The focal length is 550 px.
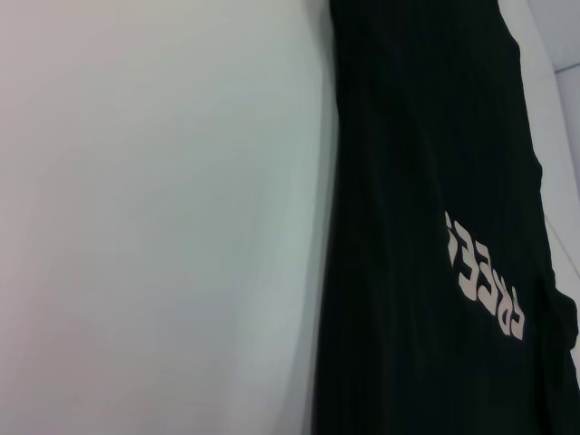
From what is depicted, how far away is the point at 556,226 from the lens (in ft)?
2.52

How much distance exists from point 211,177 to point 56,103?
0.06 meters

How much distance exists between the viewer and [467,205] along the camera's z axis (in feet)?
1.38

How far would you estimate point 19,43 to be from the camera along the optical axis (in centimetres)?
13.4

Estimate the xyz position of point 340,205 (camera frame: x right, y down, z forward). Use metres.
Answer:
(0.026, -0.007, 0.254)

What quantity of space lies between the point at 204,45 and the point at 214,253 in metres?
0.07

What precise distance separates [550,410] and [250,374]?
0.39 metres

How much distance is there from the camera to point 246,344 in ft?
0.59

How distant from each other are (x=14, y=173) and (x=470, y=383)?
0.30 meters

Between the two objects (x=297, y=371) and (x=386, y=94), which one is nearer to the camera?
(x=297, y=371)

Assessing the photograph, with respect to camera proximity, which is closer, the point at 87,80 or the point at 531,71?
the point at 87,80

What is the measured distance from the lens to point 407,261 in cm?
29.4

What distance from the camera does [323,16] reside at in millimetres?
287

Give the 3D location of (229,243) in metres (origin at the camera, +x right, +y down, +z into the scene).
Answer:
(-0.018, 0.007, 0.183)

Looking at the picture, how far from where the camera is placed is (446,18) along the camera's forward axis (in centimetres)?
49.0

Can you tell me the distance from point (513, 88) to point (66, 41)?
0.65m

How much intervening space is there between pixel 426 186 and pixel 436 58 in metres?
0.16

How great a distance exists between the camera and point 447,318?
1.091 feet

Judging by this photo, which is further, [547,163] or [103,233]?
[547,163]

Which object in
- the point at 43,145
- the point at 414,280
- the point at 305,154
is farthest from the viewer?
the point at 414,280

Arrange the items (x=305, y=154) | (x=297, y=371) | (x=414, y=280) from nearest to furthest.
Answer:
(x=297, y=371) < (x=305, y=154) < (x=414, y=280)

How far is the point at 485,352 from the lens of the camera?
0.38 metres

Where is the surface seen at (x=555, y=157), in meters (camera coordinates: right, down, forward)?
(0.441, -0.104, 0.907)
